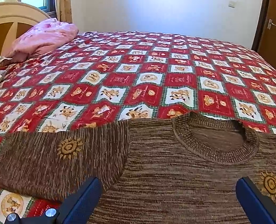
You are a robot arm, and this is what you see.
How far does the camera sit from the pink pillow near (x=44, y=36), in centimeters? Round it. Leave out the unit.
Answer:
94
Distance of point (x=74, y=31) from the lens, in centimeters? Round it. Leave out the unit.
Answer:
120
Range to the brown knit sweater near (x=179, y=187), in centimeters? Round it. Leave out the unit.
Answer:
21
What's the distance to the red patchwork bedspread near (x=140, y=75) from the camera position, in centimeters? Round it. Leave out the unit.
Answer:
52
